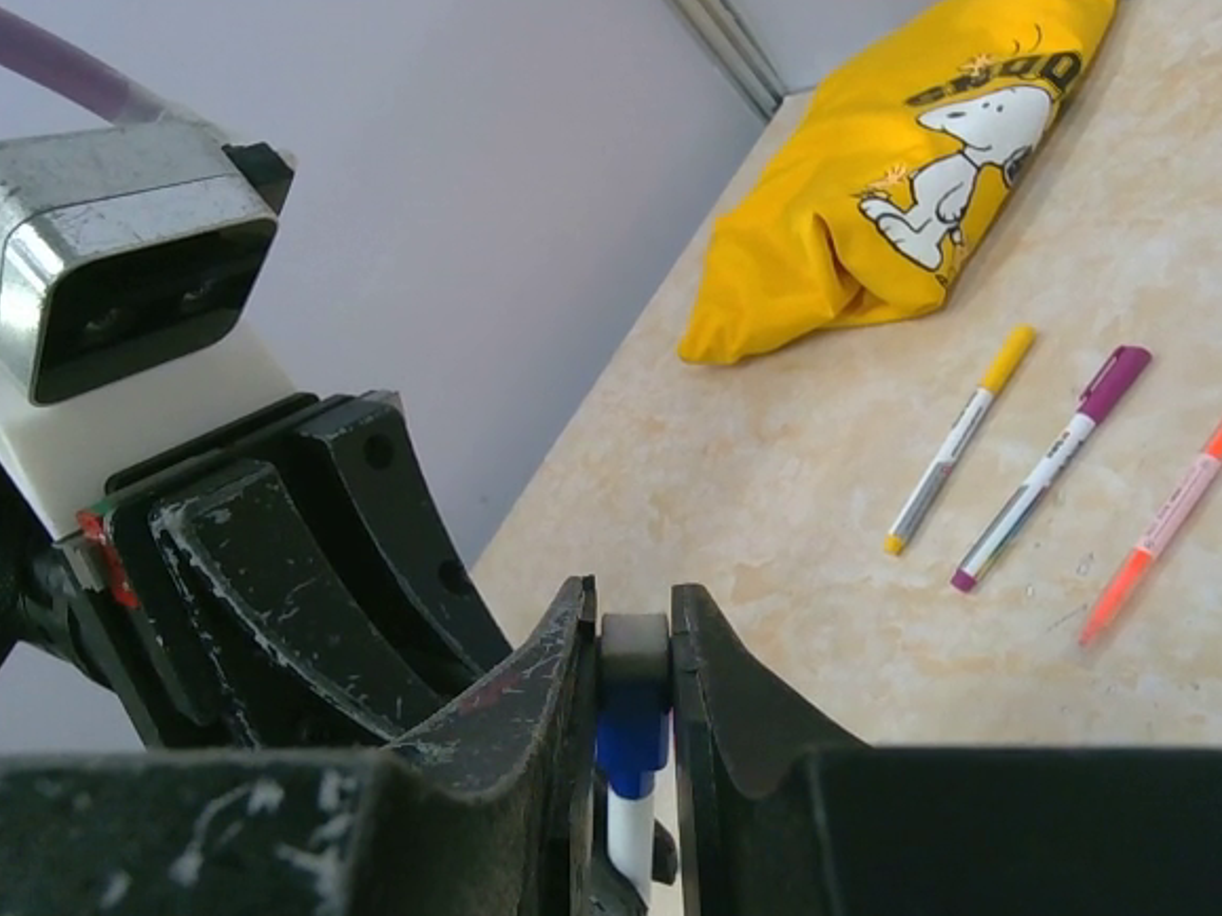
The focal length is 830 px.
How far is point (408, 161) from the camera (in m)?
0.704
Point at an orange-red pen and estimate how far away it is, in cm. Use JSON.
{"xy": [1178, 507], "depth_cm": 33.2}
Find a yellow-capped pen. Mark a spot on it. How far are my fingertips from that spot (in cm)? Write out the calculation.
Where the fingertips would meet: pixel (643, 611), depth: about 14.9 cm
Yellow-capped pen: pixel (1018, 342), depth: about 43.4 cm
Ahead = object depth - fingertip depth = 43.4 - 14.9 = 28.5 cm
Right of the fingertips: about 19.0 cm
Down from the fingertips: about -10.2 cm
Total distance = sqrt(ahead^2 + right^2 + down^2) = sqrt(28.5^2 + 19.0^2 + (-10.2)^2) = 35.7 cm
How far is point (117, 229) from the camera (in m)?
0.126
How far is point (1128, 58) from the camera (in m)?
0.506
